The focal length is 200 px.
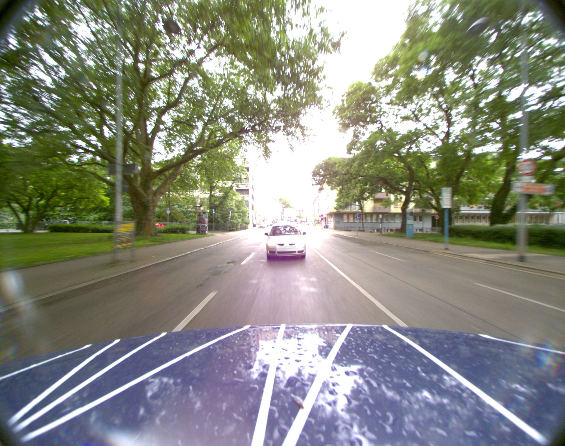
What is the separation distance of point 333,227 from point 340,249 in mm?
33512

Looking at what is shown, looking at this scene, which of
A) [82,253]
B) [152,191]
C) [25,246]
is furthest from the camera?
[152,191]

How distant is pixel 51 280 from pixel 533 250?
1981 centimetres

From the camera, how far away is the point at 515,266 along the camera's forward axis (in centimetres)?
715

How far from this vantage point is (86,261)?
7.89 metres

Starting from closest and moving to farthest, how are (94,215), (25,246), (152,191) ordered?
(25,246) < (152,191) < (94,215)

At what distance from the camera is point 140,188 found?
14.0 metres

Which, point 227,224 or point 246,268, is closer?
point 246,268

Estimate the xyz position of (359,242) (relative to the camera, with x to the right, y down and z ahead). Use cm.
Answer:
(651, 148, 1689)

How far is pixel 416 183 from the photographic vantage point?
2690 cm

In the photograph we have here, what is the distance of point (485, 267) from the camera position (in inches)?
310

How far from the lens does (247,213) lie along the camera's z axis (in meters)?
48.3

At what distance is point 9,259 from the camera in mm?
7230

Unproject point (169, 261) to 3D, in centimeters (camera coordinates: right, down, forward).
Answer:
(-492, 155, 858)

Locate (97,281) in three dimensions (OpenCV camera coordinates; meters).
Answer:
(-5.20, 1.57, 5.55)

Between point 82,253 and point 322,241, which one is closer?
point 82,253

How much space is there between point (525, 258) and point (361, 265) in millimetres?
7572

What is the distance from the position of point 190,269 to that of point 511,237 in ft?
60.8

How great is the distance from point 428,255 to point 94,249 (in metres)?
17.4

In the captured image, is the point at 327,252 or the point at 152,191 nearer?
the point at 327,252

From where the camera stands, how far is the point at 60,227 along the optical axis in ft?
74.0

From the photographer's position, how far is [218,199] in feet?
112

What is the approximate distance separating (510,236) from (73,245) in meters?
26.3
